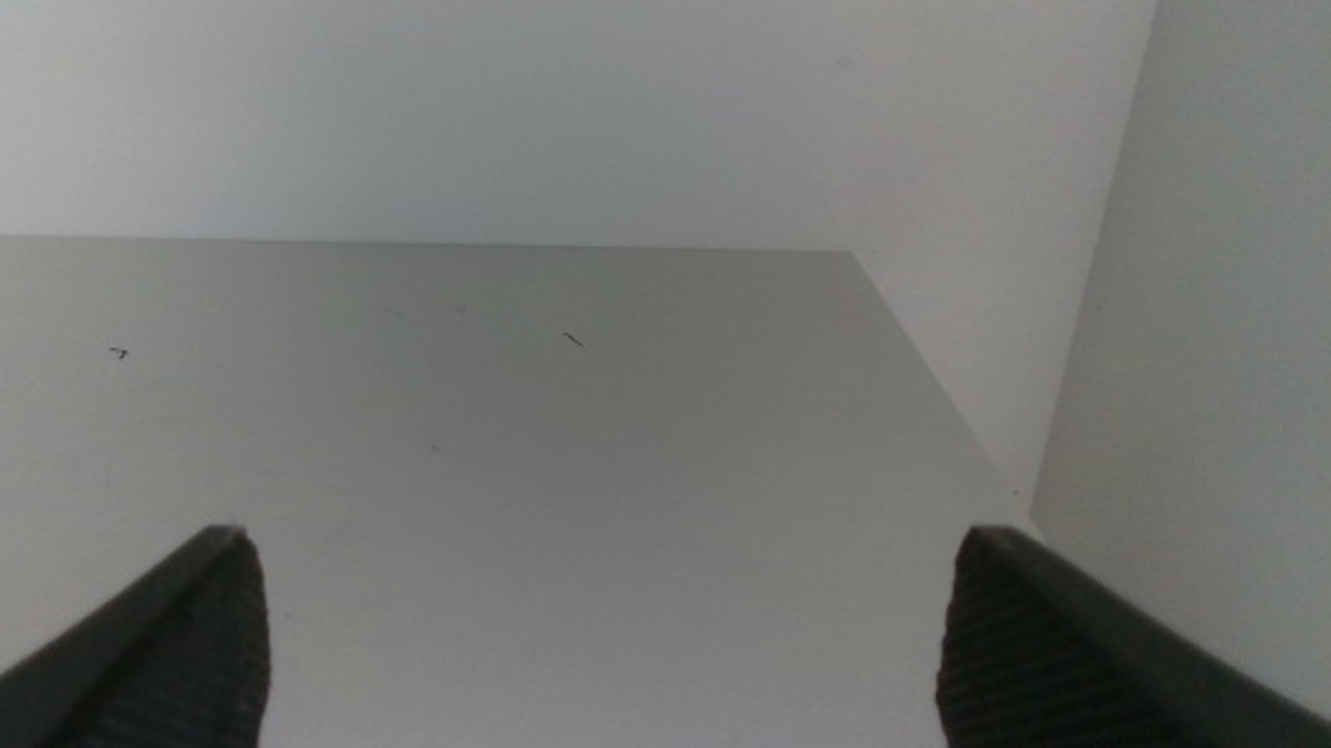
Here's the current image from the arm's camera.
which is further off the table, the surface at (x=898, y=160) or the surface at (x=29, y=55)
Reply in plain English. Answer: It's the surface at (x=29, y=55).
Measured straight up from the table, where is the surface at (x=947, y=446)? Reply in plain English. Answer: Its height is 0.0in.
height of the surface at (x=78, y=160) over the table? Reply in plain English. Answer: It's 1.9in up.
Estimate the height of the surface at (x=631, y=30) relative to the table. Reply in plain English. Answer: Its height is 5.1in.
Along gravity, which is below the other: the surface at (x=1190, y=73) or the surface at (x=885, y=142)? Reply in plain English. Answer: The surface at (x=885, y=142) is lower.
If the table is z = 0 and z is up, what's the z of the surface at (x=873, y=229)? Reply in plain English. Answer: Its height is 0.7in.
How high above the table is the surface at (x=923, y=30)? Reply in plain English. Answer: It's 5.3in up.
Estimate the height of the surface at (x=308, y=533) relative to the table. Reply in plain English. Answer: It's 0.0in up.
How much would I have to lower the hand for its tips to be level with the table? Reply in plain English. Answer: I'd estimate 6.7in.
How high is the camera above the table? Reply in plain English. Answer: It's 9.8in up.
